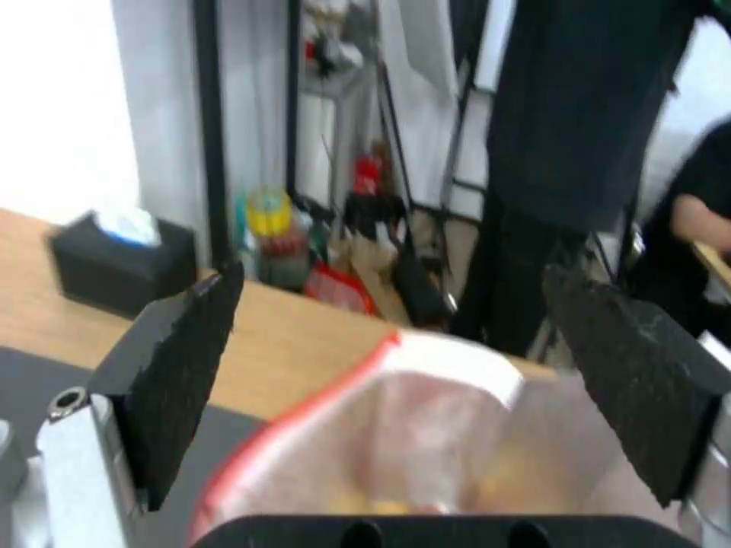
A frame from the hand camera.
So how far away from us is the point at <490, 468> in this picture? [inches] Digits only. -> 13
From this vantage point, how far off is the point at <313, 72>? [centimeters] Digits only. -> 175
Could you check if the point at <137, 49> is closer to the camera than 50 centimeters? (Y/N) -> N.
